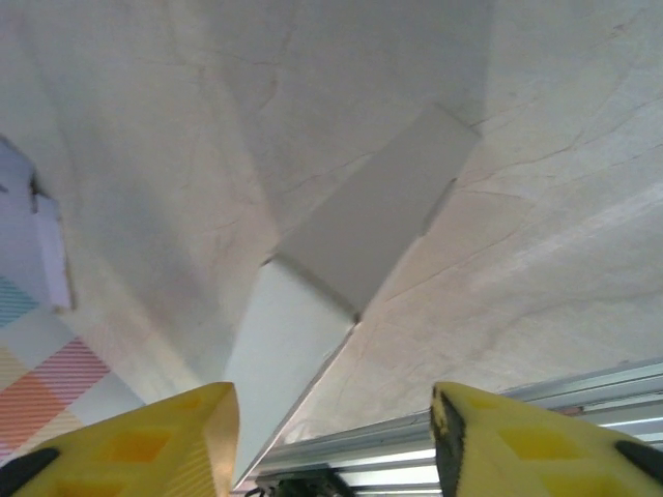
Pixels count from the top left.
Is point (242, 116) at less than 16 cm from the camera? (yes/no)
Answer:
no
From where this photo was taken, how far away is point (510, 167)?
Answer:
18.6 cm
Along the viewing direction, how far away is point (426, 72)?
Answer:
18.3 cm
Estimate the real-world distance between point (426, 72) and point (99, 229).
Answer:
38.5 cm
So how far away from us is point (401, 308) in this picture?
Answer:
26.8 cm
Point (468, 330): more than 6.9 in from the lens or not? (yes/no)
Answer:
yes
